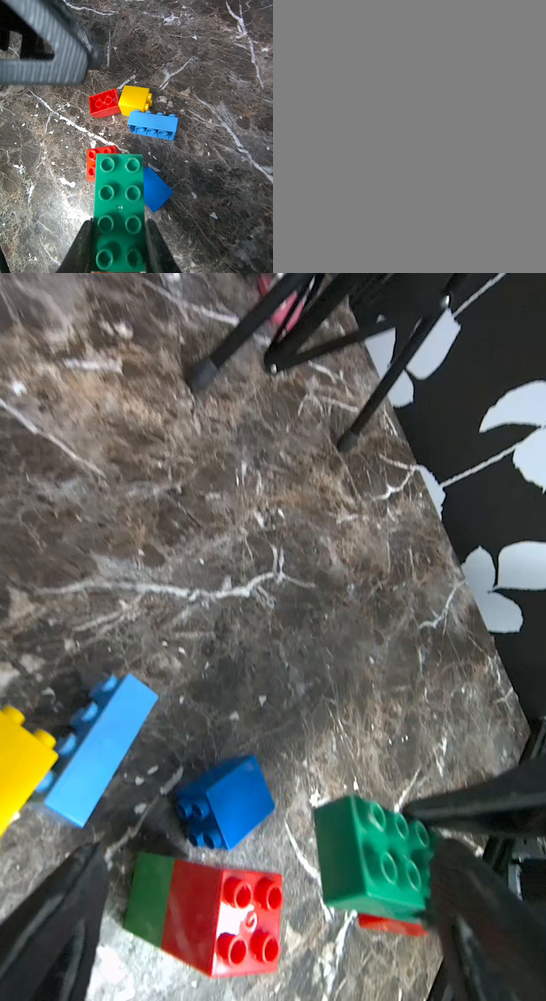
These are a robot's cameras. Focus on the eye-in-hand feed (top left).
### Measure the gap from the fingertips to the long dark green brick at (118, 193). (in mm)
20 mm

